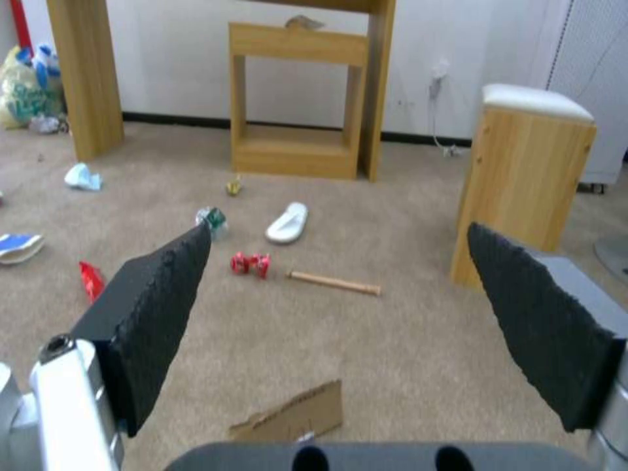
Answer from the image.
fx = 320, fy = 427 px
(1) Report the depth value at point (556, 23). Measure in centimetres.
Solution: 134.9
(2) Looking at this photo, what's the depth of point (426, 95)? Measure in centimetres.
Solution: 201.1
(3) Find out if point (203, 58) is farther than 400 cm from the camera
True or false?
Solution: false
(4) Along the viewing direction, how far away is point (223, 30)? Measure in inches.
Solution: 73.1
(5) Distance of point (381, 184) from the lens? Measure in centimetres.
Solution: 151.0
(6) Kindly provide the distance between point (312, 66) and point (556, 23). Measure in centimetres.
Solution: 121.1
